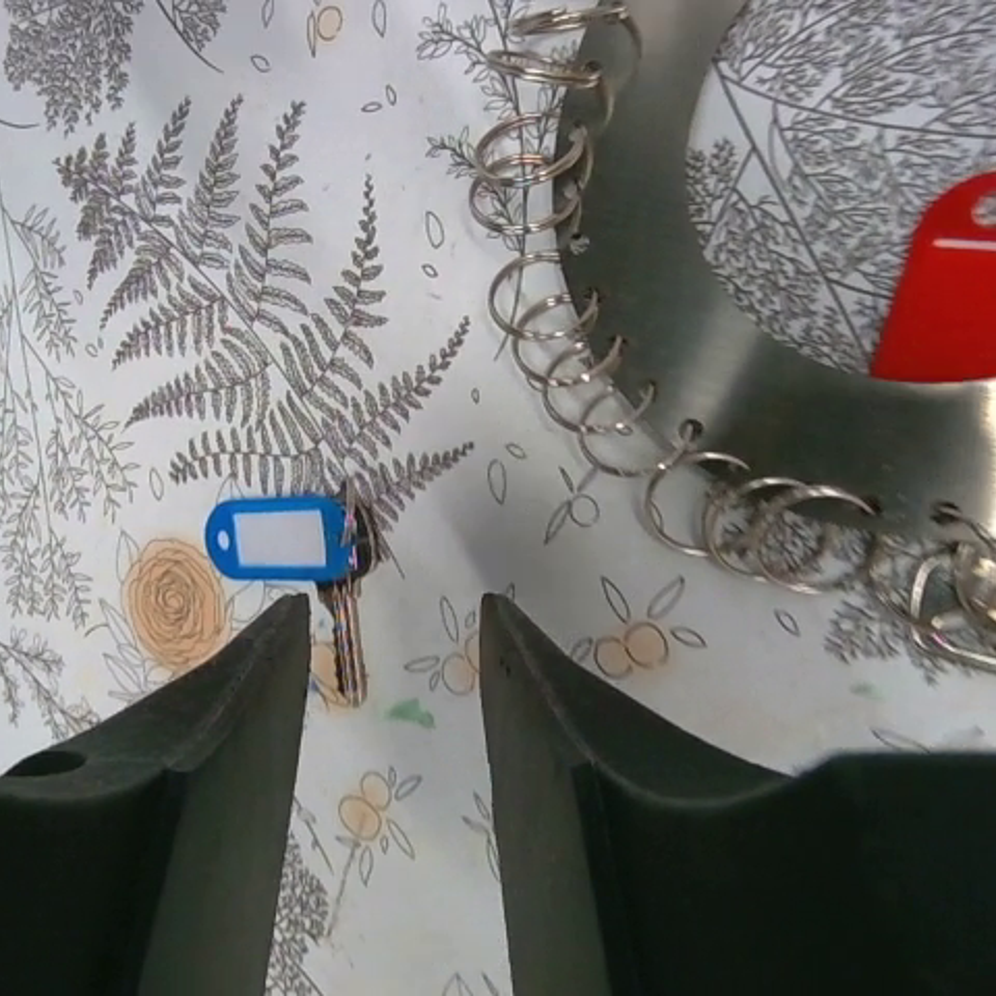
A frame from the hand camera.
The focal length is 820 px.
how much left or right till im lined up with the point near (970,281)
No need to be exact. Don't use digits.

ten centimetres to the right

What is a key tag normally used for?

It is used to label keys so people know what they open.

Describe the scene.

A gripper with two dark fingers is above a white surface printed with ferns, leaves and orange flowers. A blue tag with a blank label lies with keys near the fingers. To the upper right is a large flat metal ring with many small split rings along its edge, and a red tag is partly in view.

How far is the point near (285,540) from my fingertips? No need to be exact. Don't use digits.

seven centimetres

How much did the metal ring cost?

Can't tell from the photo.

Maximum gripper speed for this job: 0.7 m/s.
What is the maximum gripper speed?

0.7 m/s

